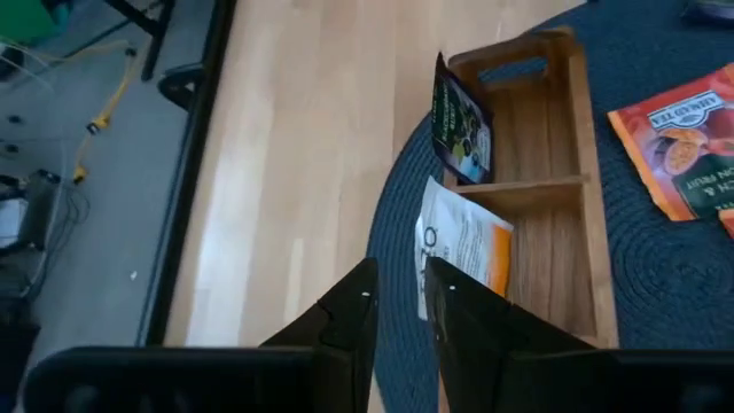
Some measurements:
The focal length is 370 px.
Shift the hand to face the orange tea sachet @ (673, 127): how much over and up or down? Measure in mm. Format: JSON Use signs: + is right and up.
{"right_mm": 161, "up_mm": 28}
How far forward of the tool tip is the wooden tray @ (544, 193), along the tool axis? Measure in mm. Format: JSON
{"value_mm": 98}
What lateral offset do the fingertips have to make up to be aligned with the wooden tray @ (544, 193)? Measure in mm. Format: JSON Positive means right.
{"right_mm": 85}
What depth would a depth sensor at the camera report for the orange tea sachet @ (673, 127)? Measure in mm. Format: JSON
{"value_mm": 207}
